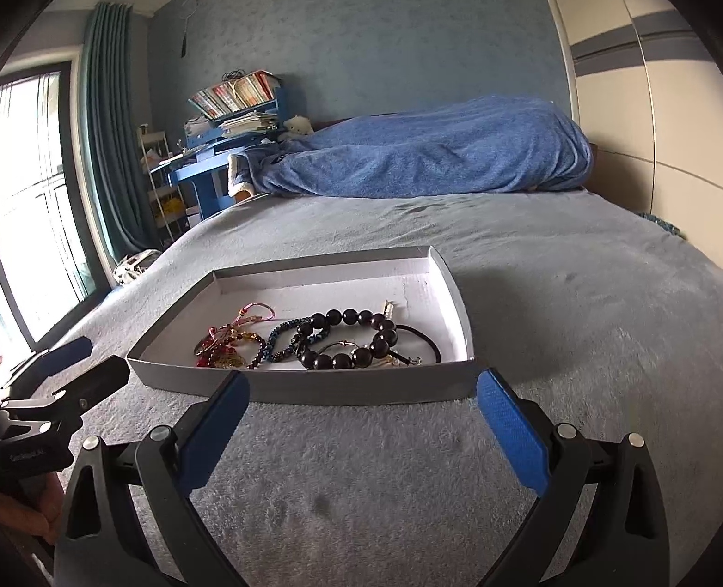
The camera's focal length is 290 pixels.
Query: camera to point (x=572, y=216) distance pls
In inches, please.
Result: Roughly 20.1 in.
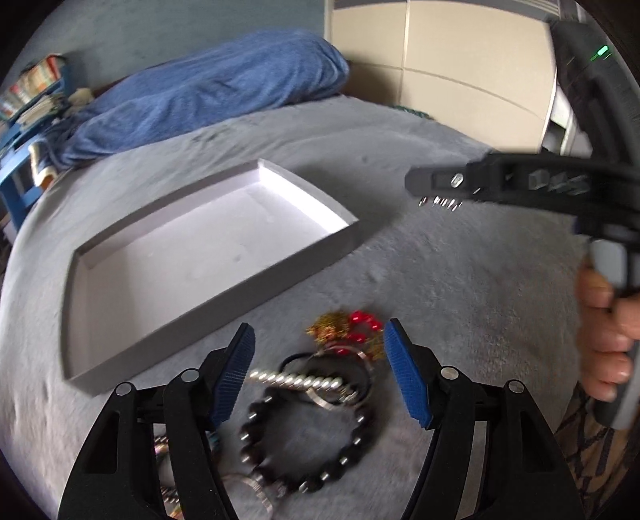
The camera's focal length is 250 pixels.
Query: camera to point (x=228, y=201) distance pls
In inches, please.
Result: Roughly 11.6 in.
